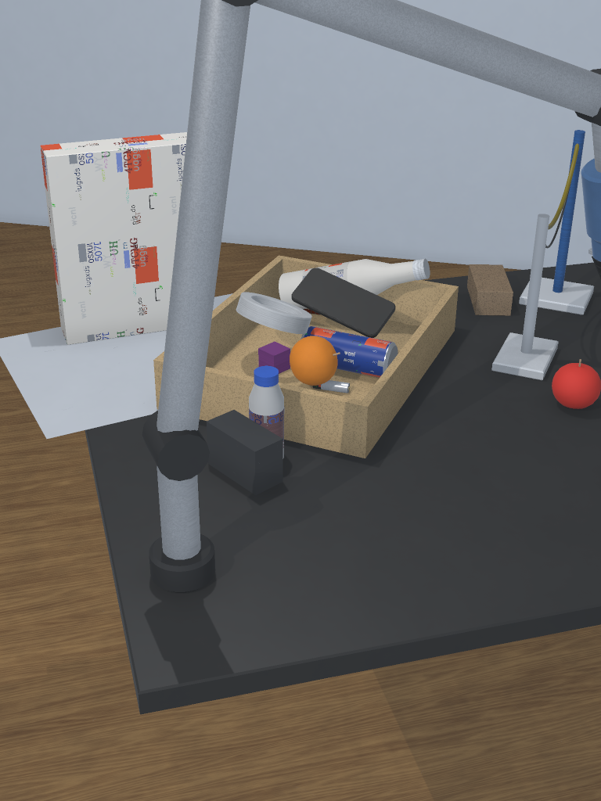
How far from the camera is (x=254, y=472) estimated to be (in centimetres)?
124.6

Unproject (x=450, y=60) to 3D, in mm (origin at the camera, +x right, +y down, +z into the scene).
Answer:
(135, -306, 956)

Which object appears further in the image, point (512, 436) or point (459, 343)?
point (459, 343)

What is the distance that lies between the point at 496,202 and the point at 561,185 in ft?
0.76

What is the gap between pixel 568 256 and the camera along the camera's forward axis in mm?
3831

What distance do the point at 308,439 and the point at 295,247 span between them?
276.7cm

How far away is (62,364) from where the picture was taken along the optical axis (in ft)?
5.06

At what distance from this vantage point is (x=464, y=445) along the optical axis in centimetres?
136.3

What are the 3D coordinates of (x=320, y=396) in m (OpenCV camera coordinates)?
(0.025, -0.004, 1.317)

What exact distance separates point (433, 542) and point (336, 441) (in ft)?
0.70

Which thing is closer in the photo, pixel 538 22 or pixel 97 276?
pixel 97 276

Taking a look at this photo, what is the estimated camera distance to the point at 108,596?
7.533ft

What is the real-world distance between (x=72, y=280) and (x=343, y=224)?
8.221 feet

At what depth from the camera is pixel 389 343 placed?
1.49 metres

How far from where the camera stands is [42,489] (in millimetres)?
2645

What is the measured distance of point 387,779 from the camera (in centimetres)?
187.7

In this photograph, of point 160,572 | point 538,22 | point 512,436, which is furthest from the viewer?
point 538,22
